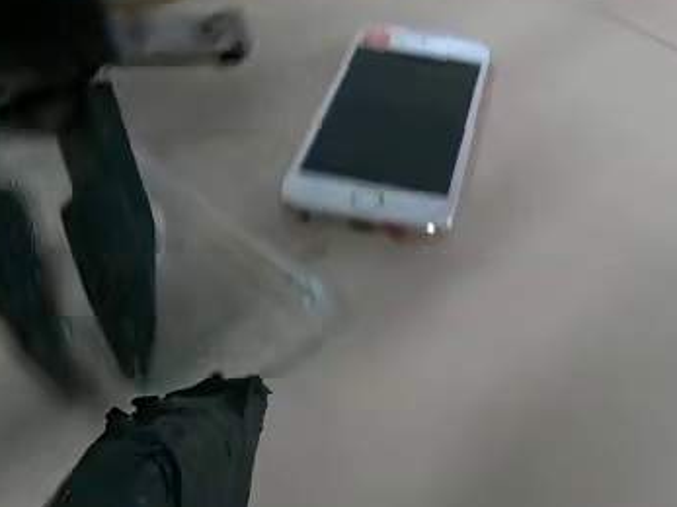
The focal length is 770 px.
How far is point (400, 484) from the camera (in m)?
0.178
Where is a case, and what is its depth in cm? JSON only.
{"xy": [240, 299], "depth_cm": 21.2}
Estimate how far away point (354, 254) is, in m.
0.228
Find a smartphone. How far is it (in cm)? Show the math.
Pixel: (395, 127)
Opposite edges: (319, 112), (470, 146)
Size in the image = √((470 − 319)² + (146 − 112)²) = 155 px
True size ≈ 5.3 cm
Distance from the camera = focal length × true size / size in the image = 770 × 5.3 / 155 = 26.3 cm
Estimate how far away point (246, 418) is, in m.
0.094
